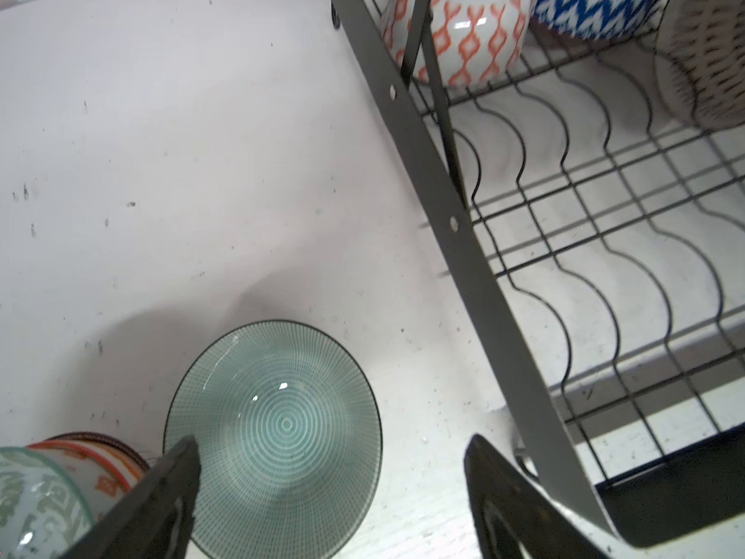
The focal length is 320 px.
Toward which side of the frame must the blue-and-white zigzag ceramic bowl at pixel (586,12) be moved to get to the teal bowl at pixel (275,407)? Say left or right.
left
In the camera image, is the teal bowl at pixel (275,407) up or down from the blue-and-white zigzag ceramic bowl at pixel (586,12)?
down
